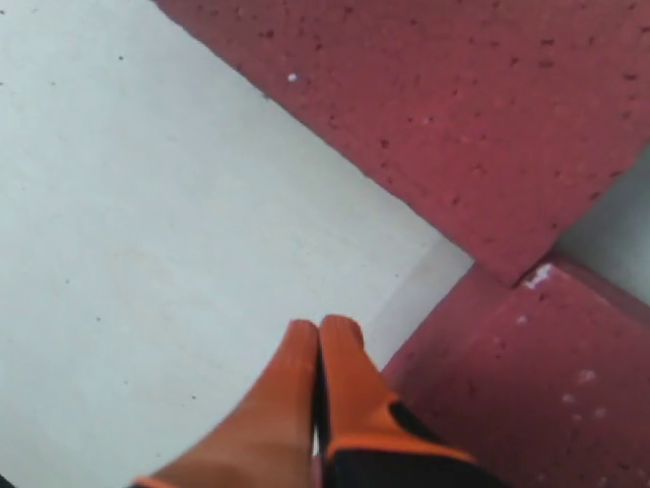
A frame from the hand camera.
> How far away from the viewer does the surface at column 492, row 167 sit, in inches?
4.4 in
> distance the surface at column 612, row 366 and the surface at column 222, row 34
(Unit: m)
0.117 m
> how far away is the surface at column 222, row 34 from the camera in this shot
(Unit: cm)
11.9 cm
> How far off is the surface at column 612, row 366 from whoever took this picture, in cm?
11.3 cm
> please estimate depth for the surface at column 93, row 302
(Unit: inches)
8.2 in
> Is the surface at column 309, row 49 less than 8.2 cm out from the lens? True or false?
False
